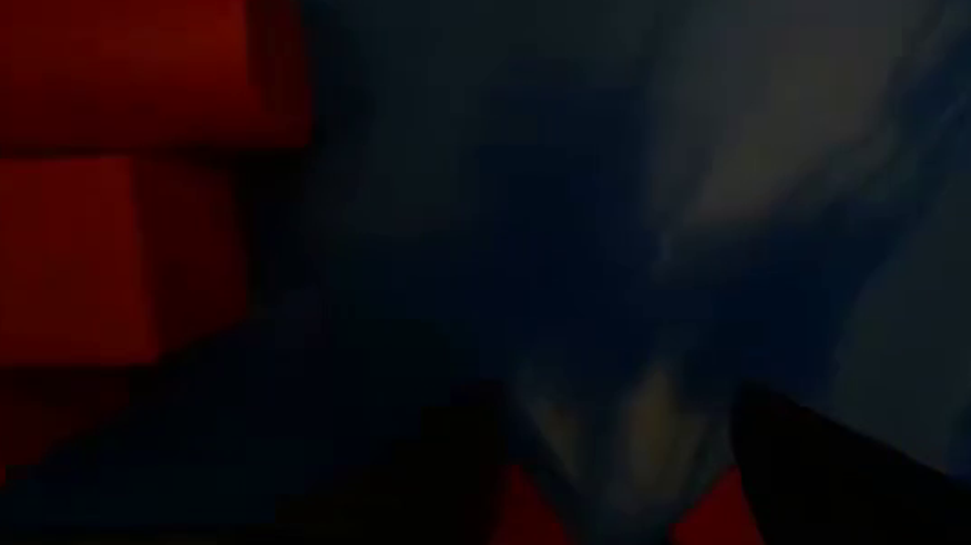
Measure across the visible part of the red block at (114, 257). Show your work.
Real span ≈ 2.8 cm
Endpoints: (114, 157), (114, 365)
Span in pixels = 365 − 157 = 208 px
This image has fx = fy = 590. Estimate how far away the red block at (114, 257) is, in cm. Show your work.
Depth = focal length × real span ÷ span in pixels = 590 × 2.8 ÷ 208 = 7.9 cm
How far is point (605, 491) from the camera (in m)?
0.122
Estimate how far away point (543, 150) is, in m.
0.106
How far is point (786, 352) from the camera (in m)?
0.117
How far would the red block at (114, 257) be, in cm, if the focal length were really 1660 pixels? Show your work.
Depth = focal length × real span ÷ span in pixels = 1660 × 2.8 ÷ 208 = 22.3 cm
